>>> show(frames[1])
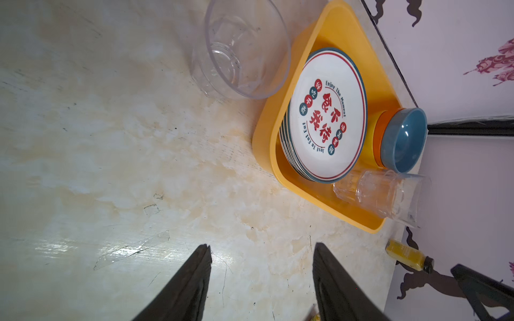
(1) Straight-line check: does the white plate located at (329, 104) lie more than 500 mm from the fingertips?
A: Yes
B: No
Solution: B: No
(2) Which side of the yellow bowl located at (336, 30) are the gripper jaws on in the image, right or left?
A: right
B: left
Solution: B: left
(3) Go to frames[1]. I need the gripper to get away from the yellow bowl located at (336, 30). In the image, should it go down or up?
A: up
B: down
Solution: B: down
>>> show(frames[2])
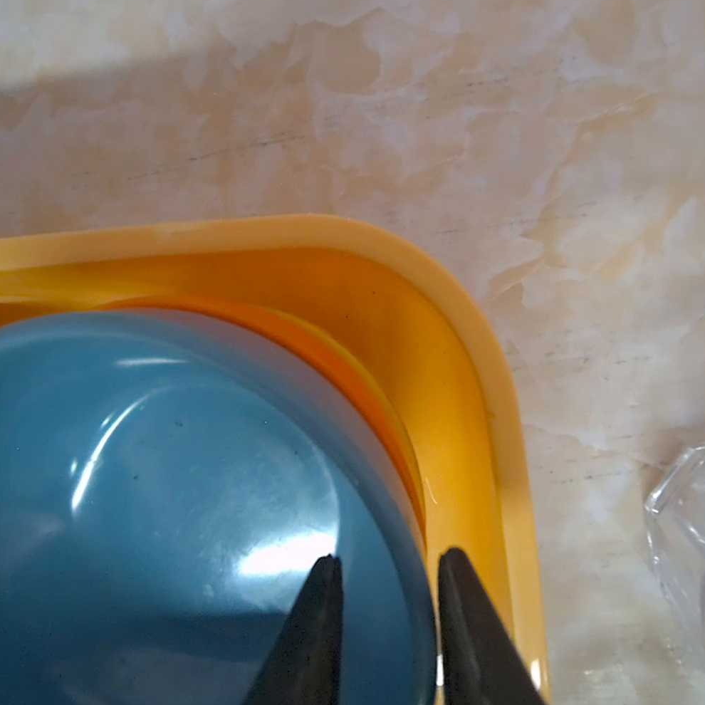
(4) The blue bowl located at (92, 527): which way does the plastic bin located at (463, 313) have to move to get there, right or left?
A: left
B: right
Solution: A: left
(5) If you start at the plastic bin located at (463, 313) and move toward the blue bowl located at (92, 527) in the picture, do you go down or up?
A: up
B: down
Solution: B: down
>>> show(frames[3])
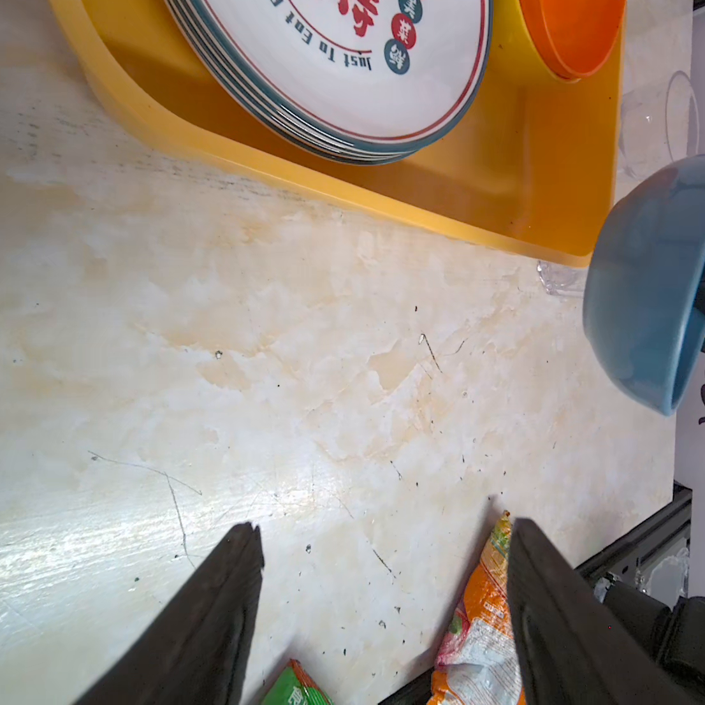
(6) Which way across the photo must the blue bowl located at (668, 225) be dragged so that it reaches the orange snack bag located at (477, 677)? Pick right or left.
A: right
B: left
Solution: B: left
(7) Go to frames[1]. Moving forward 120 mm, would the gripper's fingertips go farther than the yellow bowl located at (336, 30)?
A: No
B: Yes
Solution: A: No
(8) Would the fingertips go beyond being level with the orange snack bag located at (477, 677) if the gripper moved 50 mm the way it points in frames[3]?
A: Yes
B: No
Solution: B: No
